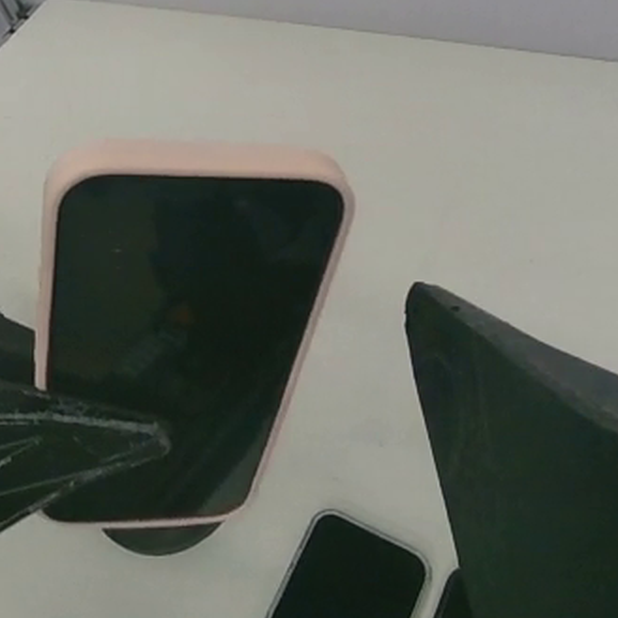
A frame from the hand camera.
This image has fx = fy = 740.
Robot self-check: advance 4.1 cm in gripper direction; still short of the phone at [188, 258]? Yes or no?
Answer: no
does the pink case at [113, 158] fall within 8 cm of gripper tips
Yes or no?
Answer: yes
